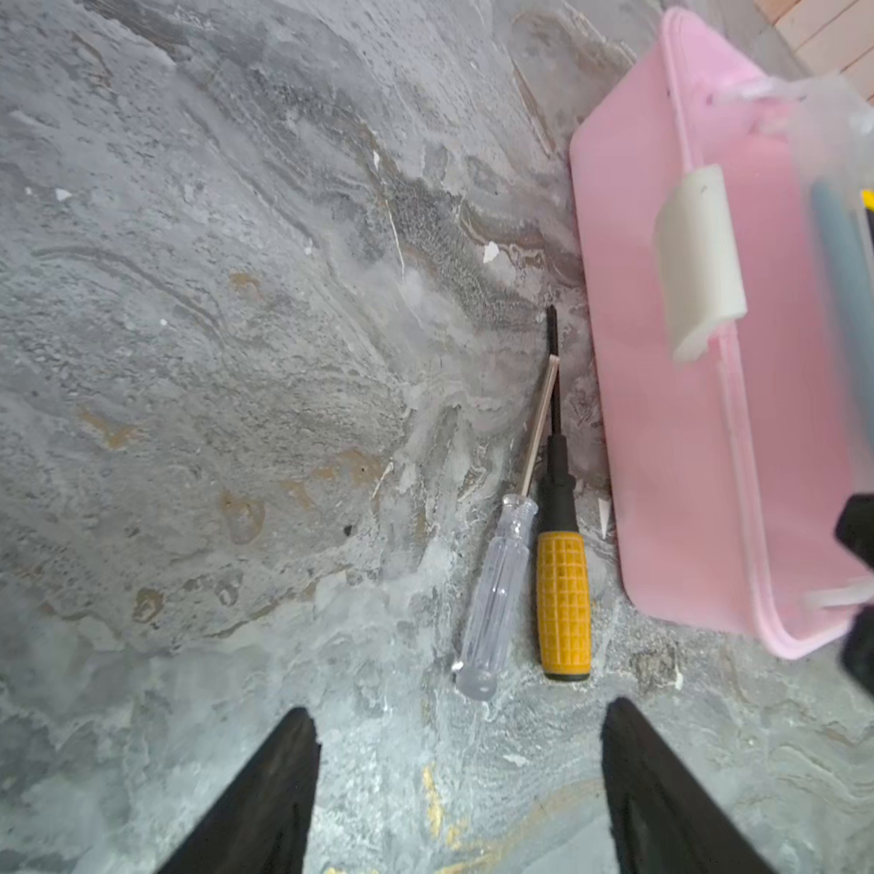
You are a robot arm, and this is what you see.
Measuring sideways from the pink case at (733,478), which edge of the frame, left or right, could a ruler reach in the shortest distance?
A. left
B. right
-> B.
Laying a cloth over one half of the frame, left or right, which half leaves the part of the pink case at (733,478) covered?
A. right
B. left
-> A.
